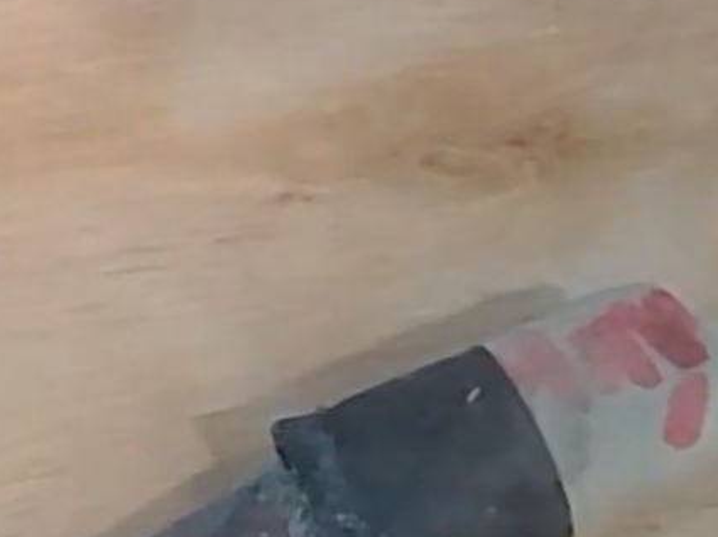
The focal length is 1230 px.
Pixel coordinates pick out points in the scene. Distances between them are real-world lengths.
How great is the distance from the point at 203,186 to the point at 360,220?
0.021 meters

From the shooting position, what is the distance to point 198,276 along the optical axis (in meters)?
0.153

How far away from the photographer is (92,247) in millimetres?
152

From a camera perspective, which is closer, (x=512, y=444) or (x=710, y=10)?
(x=512, y=444)

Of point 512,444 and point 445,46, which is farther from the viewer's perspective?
point 445,46

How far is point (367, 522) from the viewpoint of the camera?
125mm

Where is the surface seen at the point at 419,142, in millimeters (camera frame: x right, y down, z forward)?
(8, -17, 166)

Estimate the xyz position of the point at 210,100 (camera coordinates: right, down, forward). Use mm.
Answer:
(-20, -23, 166)

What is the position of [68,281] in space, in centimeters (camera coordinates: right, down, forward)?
(-3.6, 0.2, 14.9)

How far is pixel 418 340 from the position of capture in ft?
0.490

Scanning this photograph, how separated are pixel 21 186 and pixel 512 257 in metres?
0.064

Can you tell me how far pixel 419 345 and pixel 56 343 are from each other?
44mm

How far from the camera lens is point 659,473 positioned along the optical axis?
12.9 cm

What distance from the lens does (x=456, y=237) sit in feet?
0.526

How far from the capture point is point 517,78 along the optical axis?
0.172m

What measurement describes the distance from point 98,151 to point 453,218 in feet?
0.154

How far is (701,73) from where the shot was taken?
0.177 m

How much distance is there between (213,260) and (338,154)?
0.075 ft

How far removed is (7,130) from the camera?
0.159 meters

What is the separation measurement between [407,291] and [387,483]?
0.034m
